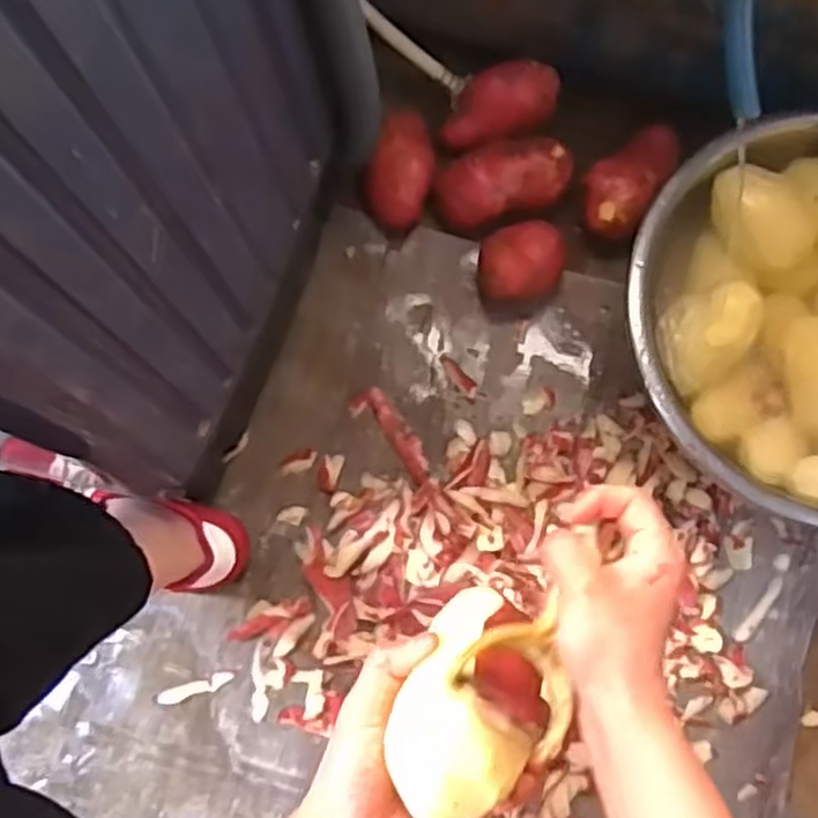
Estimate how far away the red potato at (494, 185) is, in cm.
84.9
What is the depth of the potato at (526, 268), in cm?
83.2
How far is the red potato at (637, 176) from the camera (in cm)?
85.3
